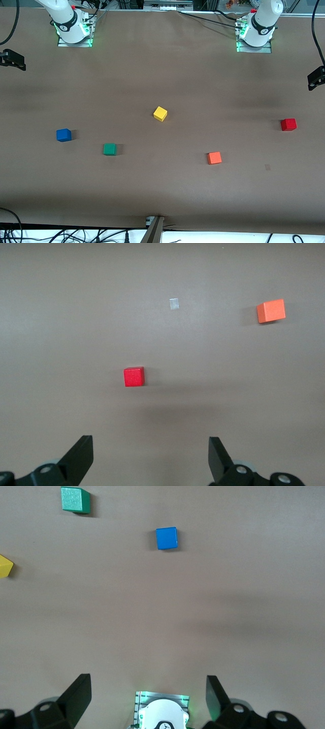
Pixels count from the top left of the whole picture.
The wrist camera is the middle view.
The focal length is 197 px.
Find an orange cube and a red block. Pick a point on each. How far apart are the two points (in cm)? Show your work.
Orange cube: pixel (270, 310), depth ~ 50.0 cm
Red block: pixel (134, 377), depth ~ 54.5 cm
Gap across the image ~ 39.4 cm
Depth gap = 54.5 - 50.0 = 4.5 cm
Total distance = sqrt(gap across the image**2 + depth gap**2) = sqrt(39.4**2 + 4.5**2) = 39.7 cm
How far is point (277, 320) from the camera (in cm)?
54.3
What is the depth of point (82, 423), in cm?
62.6
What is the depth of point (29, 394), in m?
0.629
